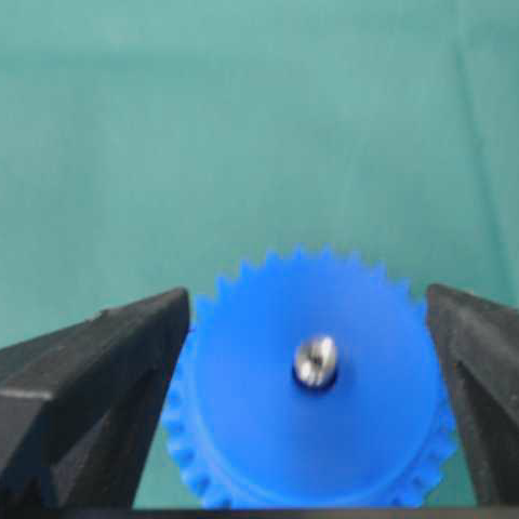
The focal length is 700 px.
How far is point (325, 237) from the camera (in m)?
0.24
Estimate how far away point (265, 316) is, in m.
0.19
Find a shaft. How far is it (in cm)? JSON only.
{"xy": [316, 360], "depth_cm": 17.5}
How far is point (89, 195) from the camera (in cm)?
24.1
